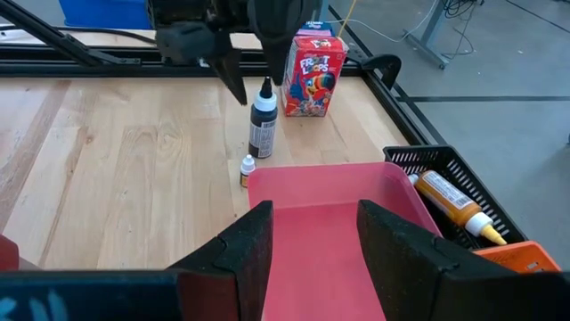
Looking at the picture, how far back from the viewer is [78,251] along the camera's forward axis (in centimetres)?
28.8

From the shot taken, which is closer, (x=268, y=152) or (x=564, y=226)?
(x=268, y=152)

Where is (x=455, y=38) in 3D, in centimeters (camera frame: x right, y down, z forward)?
(190.7, -137.8, 319.3)

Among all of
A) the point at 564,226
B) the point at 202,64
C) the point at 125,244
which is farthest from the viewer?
the point at 564,226

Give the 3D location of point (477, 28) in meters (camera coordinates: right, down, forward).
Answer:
(2.376, -1.650, 3.513)

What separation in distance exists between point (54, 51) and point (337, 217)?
21.41 inches

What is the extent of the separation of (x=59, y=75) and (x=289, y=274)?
0.488 m

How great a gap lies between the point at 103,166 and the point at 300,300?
11.52 inches

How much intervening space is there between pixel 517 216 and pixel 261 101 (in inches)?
69.14

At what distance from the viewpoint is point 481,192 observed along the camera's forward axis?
358 millimetres

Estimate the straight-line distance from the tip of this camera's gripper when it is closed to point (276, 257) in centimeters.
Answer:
22.5

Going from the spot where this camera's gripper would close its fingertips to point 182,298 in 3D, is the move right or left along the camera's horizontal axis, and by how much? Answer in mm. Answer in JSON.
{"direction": "left", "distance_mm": 23}

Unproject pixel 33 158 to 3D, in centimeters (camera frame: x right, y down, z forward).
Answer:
(-31.8, -0.4, 35.8)

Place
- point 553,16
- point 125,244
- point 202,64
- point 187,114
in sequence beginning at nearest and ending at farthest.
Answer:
point 125,244 < point 187,114 < point 202,64 < point 553,16

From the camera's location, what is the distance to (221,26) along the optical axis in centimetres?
26.1

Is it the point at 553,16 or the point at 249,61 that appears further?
the point at 553,16

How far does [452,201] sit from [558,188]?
1995mm

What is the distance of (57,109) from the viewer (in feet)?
1.383

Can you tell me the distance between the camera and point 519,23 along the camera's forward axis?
12.594 ft

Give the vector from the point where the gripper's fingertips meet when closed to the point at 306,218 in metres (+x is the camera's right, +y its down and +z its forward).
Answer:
(0.015, 0.052, 0.245)

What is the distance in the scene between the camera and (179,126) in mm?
435

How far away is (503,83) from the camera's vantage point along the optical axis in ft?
8.551

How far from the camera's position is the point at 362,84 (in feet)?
1.952

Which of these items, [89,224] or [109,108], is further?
[109,108]

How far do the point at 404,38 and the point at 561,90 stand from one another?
4.937 feet

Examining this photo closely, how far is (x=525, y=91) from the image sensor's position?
8.369ft

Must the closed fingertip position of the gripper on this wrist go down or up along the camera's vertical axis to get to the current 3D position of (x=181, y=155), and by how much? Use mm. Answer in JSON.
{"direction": "up", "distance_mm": 27}
